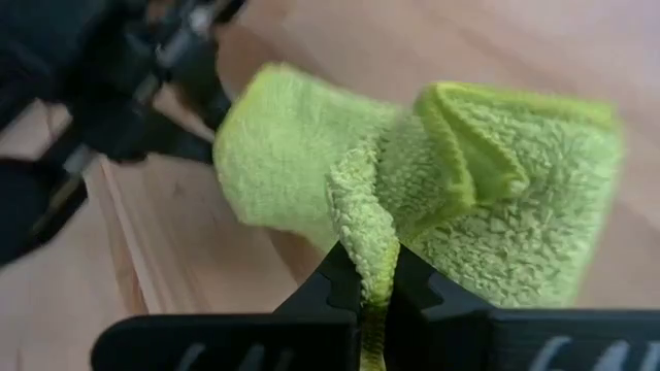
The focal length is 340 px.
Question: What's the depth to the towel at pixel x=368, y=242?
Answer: Roughly 8.2 centimetres from the viewpoint.

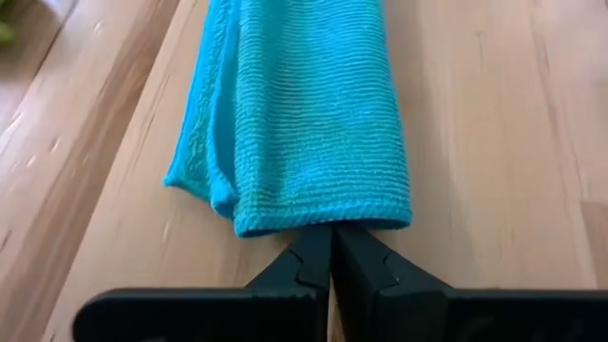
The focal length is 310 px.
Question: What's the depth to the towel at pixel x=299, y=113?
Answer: Roughly 10.1 centimetres from the viewpoint.

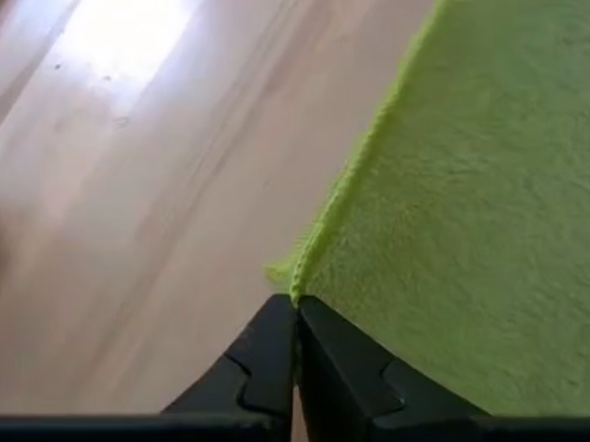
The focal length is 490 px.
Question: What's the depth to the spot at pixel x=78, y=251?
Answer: Roughly 23.0 centimetres from the viewpoint.

